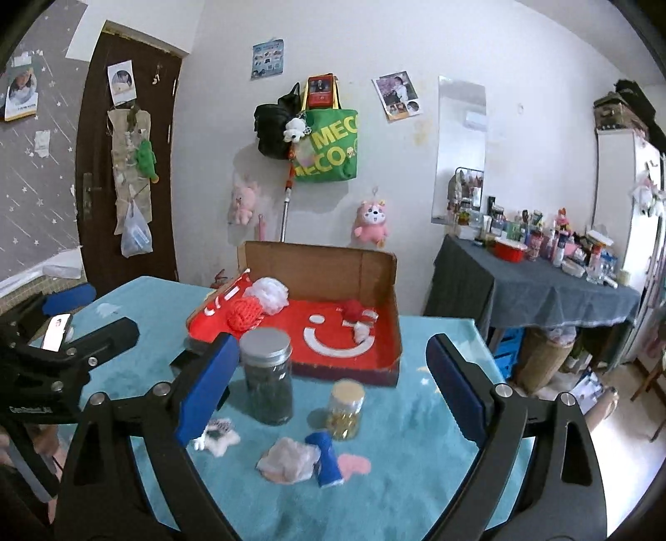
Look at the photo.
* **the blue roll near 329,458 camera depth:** 23 cm
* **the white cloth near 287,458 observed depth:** 21 cm
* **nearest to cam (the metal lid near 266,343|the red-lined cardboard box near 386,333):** The metal lid
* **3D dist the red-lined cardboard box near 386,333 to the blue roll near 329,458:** 28 cm
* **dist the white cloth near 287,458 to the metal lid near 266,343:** 13 cm
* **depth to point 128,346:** 11 cm
